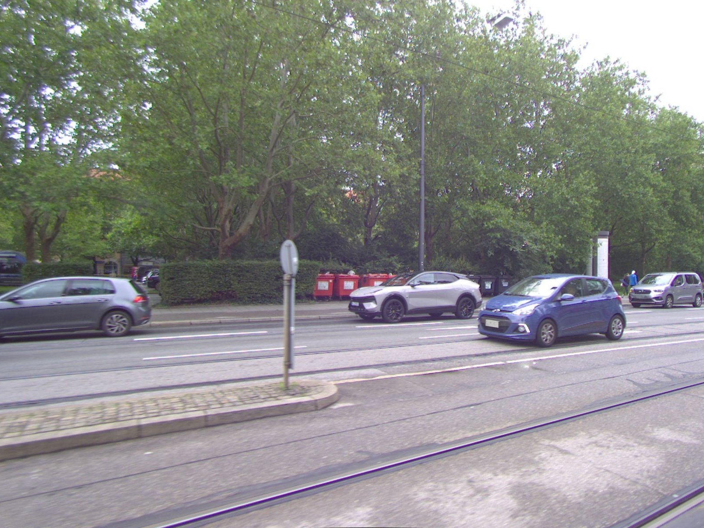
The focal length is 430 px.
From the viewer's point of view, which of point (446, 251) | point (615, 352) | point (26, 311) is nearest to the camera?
point (615, 352)

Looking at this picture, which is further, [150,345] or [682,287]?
[682,287]

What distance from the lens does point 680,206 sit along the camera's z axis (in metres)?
35.0

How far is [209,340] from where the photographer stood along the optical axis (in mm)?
9174

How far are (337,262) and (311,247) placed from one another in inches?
114

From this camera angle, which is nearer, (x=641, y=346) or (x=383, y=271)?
(x=641, y=346)

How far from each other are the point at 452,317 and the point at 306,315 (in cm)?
510

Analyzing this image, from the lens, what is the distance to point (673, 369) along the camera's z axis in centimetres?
635

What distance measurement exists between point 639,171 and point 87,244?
73.9m

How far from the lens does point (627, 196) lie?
3167 cm

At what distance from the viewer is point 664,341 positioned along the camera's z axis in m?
8.75

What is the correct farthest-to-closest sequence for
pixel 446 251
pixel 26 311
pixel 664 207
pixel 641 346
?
pixel 664 207
pixel 446 251
pixel 26 311
pixel 641 346

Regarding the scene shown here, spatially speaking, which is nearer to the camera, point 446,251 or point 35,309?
point 35,309

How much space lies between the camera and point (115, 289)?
10751mm

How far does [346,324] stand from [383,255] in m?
14.0

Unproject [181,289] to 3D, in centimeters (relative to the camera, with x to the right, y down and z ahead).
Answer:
(-688, 99, 1793)

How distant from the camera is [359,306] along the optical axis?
563 inches

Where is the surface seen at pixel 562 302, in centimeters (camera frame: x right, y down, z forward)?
(452, 79, 910)

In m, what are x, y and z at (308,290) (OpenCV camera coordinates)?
(-2.04, 1.23, 20.85)

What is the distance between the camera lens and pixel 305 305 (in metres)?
18.2

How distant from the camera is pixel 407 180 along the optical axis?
24.2m

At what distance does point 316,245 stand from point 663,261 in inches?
1699

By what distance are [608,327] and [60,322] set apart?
12.7 metres
